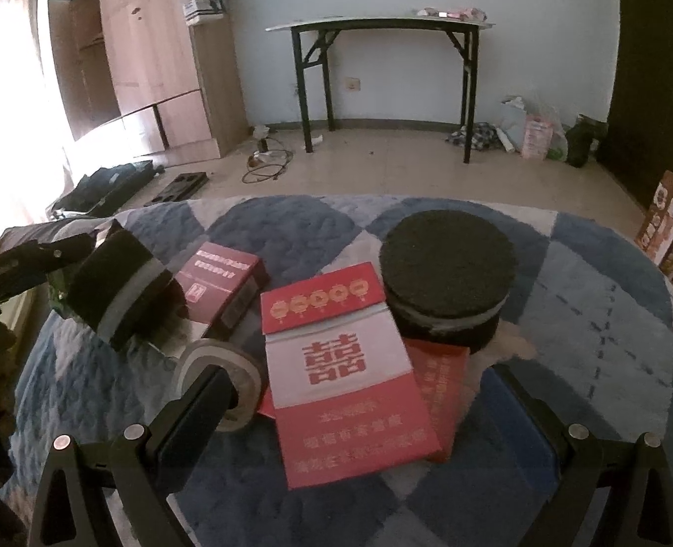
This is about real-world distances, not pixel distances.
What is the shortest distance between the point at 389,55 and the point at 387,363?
1823 mm

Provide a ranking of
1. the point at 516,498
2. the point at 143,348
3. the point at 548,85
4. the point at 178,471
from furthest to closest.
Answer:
the point at 548,85
the point at 143,348
the point at 516,498
the point at 178,471

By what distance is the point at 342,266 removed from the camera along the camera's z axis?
0.232 meters

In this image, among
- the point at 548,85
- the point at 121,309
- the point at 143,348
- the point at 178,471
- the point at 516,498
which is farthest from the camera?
the point at 548,85

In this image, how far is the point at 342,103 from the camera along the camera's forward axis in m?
1.686

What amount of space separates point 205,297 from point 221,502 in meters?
0.128

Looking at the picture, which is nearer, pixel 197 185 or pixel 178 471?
pixel 178 471

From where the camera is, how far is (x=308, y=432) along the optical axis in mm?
101

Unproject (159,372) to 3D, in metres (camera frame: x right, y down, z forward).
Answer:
(-0.127, 0.069, 0.185)

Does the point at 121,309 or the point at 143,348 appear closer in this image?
the point at 121,309

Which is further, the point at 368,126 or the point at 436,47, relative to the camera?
the point at 368,126

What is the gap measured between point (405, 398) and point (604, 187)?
179.7cm

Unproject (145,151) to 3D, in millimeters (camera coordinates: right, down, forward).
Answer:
(-1289, -819, 1661)

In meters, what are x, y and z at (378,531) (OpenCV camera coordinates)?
(0.017, 0.118, 0.103)

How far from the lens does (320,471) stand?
3.55 inches

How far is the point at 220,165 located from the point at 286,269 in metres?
1.596

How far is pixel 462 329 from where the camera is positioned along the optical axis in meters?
0.131

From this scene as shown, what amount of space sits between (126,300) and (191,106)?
5.712 feet

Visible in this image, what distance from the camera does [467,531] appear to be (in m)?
0.094

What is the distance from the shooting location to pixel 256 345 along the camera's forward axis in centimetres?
19.0

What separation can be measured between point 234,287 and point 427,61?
1.769m

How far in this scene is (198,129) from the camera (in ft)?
5.011

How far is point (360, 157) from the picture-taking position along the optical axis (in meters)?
1.435
